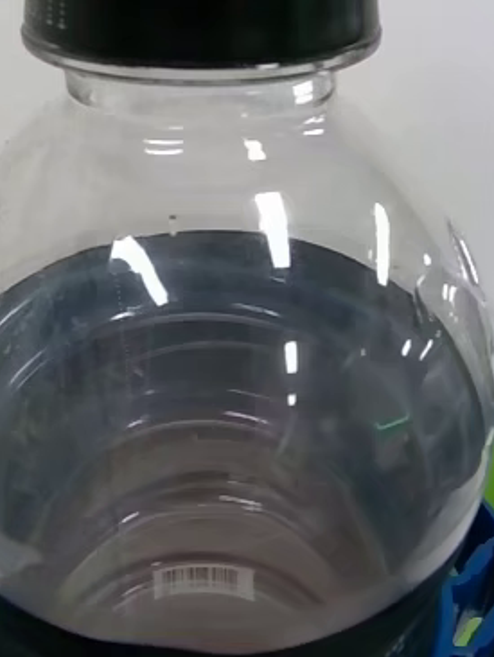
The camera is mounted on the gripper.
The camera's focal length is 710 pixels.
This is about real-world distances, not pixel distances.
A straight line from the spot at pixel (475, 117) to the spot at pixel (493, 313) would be 14.1 centimeters long.
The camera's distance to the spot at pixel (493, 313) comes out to 50.4 centimeters.
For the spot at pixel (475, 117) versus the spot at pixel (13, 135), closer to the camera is the spot at pixel (13, 135).
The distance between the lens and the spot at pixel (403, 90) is 40.1 centimeters.
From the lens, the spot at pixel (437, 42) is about 39.9 centimeters away.
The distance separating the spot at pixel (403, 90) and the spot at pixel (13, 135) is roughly 22.6 centimeters.
